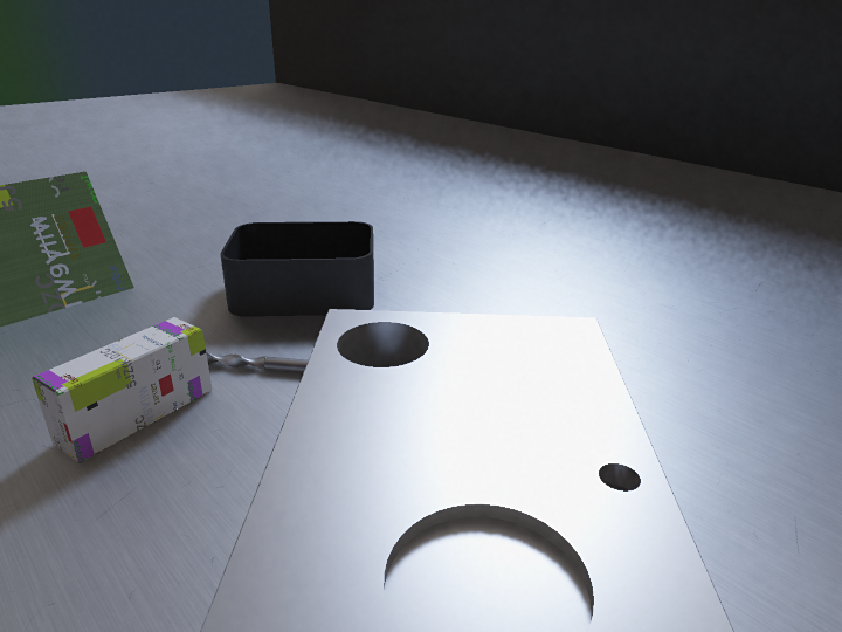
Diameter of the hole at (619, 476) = 0.4 inches
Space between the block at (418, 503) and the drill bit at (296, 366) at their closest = 2.7 inches
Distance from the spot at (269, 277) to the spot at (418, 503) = 10.7 inches
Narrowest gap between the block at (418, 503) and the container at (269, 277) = 5.6 inches
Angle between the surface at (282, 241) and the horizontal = 90 deg
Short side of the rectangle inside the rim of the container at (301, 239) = 2.8 inches
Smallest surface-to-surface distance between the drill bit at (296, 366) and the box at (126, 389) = 0.5 inches
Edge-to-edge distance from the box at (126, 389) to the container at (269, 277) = 3.0 inches
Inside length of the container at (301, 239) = 3.8 inches
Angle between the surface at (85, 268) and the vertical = 30 deg
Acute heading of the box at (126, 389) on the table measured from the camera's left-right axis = 54 deg
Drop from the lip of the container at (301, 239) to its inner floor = 1.5 inches
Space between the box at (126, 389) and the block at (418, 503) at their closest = 3.5 inches
